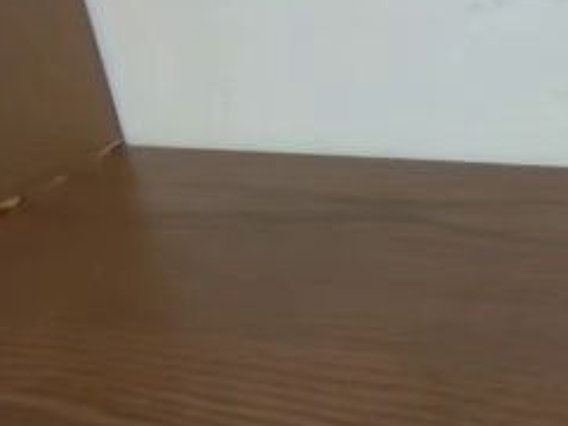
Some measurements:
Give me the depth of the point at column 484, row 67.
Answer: Somewhere near 60.0 centimetres.
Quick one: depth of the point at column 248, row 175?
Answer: That's 68.2 centimetres.
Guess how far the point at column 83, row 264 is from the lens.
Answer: Its depth is about 57.8 centimetres.
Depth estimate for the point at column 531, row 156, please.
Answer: 61.2 centimetres from the camera.
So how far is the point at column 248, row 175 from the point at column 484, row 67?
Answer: Close to 21.9 centimetres.
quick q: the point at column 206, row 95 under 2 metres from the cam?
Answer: yep
